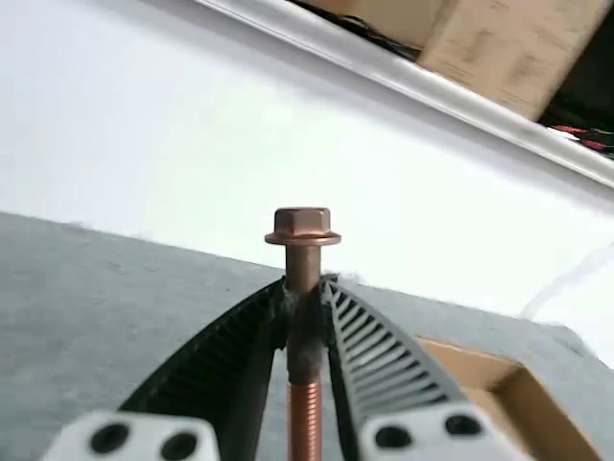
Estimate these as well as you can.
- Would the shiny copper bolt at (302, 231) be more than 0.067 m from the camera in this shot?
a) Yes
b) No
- a) Yes
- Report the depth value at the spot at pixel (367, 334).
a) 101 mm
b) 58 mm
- a) 101 mm
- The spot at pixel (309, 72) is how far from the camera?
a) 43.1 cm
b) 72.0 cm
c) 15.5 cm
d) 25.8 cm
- a) 43.1 cm
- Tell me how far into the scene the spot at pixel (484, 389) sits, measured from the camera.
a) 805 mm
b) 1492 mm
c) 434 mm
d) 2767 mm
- c) 434 mm
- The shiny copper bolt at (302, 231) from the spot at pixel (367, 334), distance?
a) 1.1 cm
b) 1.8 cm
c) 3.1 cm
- c) 3.1 cm
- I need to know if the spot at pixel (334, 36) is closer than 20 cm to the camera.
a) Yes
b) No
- b) No
